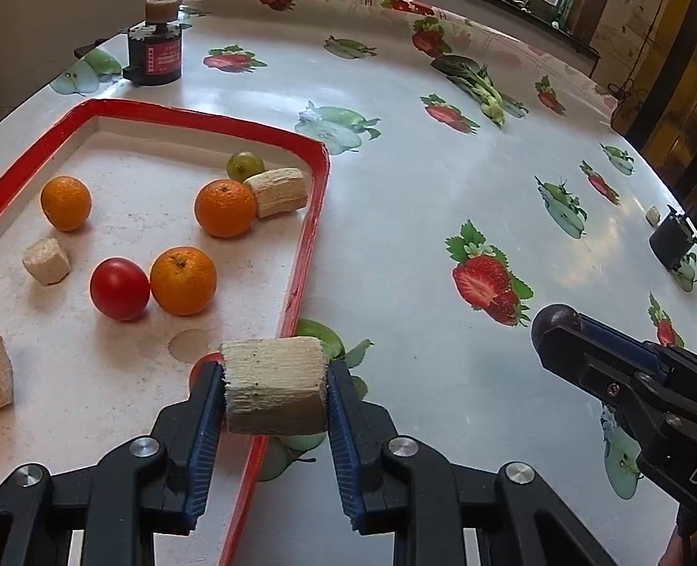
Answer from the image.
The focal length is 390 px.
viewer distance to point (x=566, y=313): 6.1in
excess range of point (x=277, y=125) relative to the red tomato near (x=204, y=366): 8.7in
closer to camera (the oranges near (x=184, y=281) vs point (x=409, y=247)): The oranges near (x=184, y=281)
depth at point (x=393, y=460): 3.1in
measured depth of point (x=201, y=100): 13.0in
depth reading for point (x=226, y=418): 4.2in
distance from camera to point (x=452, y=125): 16.8in
